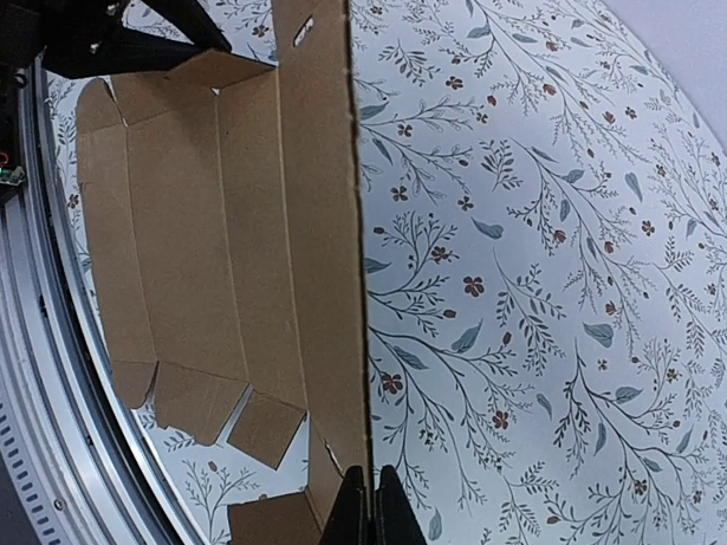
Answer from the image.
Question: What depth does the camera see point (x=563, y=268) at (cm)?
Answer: 30.9

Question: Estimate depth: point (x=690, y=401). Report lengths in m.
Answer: 0.283

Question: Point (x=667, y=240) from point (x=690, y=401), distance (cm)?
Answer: 16.0

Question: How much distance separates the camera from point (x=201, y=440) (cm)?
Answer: 23.7

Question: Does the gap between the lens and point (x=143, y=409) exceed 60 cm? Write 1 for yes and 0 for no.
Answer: 0

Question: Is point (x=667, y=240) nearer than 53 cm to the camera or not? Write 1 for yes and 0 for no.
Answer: 1

